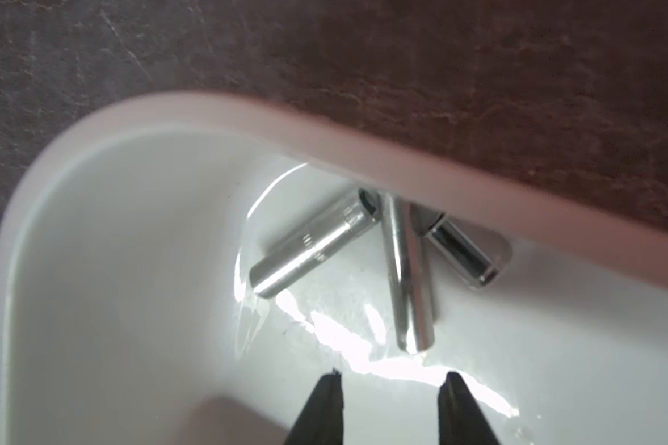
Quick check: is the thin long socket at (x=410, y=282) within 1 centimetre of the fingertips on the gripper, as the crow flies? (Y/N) N
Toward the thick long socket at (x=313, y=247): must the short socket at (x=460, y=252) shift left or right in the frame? Left
